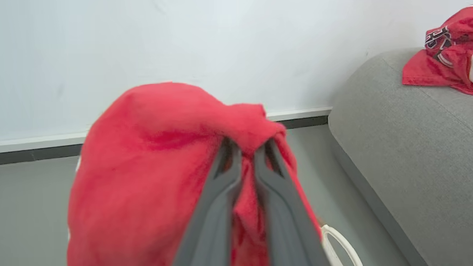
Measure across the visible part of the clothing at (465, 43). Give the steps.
Physical size: about 14.5 cm
Edges: (458, 90), (471, 5)
Size in the image = sqrt((471 - 458)^2 + (90 - 5)^2) = 86 px
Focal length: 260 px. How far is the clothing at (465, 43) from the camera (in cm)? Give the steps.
Depth = focal length * physical size / size in the image = 260 * 14.5 / 86 = 43.8 cm
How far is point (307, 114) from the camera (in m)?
0.83
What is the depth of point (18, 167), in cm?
61.1
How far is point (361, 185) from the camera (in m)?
0.62
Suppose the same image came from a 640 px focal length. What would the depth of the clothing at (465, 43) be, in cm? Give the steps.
Depth = focal length * physical size / size in the image = 640 * 14.5 / 86 = 107.9 cm
